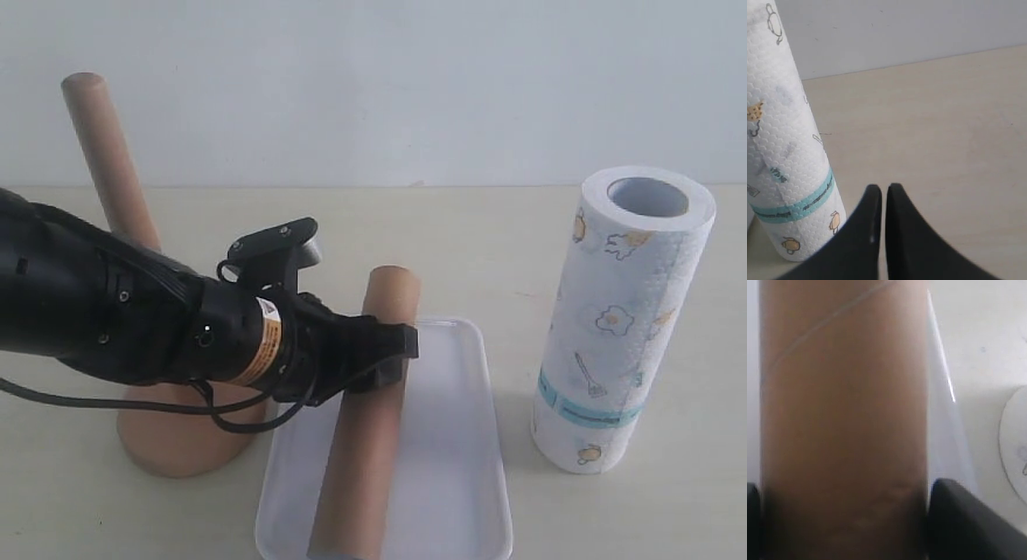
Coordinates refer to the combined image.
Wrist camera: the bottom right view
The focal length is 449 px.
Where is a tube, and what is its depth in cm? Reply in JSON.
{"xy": [842, 398], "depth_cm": 9.8}
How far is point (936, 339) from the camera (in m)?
0.236
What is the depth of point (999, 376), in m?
0.266
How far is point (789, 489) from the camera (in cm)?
10.3
